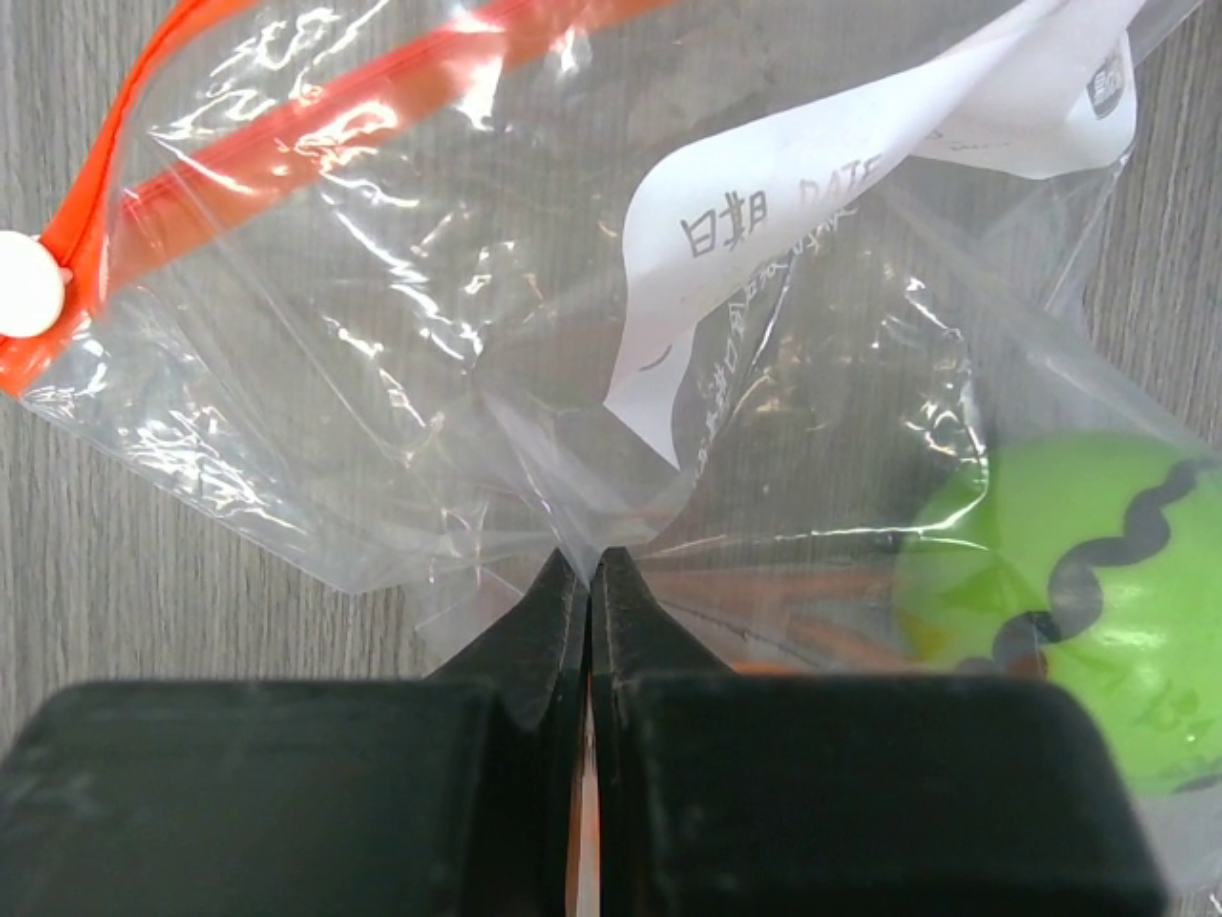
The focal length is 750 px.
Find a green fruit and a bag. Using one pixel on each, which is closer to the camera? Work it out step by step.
Green fruit: at (1066, 554), depth ~ 15.3 cm
Bag: at (694, 281), depth ~ 9.9 cm
Comparison: 9.9 < 15.3
Closer: bag
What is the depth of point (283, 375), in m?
0.19
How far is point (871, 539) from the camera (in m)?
0.21
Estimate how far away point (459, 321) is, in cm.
19.6
